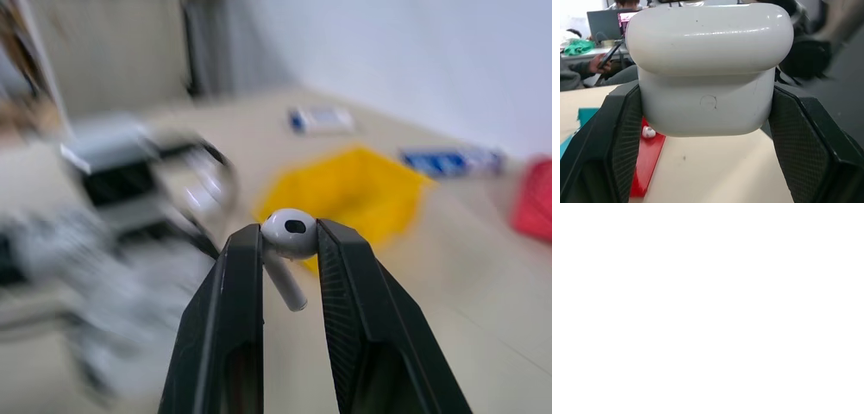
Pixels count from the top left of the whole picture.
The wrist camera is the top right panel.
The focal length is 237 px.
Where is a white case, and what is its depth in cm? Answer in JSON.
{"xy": [709, 69], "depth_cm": 7.7}
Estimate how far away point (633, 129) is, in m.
0.081
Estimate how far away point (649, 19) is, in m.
0.078
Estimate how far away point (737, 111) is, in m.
0.086
